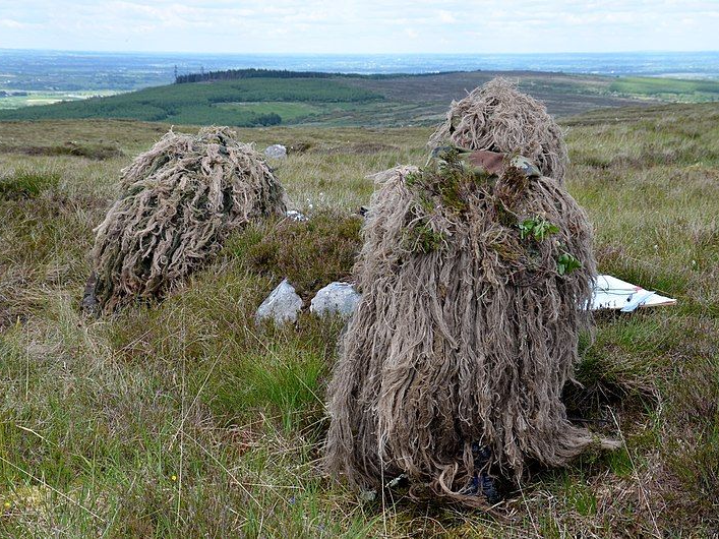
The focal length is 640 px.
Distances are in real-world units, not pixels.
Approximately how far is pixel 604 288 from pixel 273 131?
169 ft

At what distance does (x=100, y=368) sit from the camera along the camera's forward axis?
4.06 metres

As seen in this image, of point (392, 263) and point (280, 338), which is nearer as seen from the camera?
point (392, 263)

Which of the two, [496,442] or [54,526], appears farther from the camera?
[496,442]

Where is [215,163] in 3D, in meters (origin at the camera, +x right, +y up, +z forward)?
(-1.46, 1.07, 6.51)

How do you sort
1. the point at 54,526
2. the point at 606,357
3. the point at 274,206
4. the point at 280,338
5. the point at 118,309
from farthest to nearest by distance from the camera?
the point at 274,206 > the point at 118,309 > the point at 280,338 > the point at 606,357 > the point at 54,526

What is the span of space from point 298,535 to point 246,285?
3.22 m

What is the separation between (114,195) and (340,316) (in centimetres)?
538

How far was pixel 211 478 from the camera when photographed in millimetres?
2913

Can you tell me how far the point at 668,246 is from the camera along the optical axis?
6.39m

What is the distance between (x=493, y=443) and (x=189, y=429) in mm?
1562

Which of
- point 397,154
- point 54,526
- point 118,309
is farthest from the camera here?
point 397,154

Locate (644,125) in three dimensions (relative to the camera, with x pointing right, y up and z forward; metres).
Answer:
(8.15, 4.12, 18.12)

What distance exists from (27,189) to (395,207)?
743 centimetres

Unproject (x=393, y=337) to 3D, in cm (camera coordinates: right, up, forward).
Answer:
(15, -31, 294)

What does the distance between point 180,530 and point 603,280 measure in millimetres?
3952

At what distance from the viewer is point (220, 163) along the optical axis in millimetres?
6496

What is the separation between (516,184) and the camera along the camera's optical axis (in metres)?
3.07

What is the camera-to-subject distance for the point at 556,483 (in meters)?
3.04

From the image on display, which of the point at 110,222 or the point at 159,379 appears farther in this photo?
the point at 110,222

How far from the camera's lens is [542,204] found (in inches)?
122

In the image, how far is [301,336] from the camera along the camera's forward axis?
181 inches

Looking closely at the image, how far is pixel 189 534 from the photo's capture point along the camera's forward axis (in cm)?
244
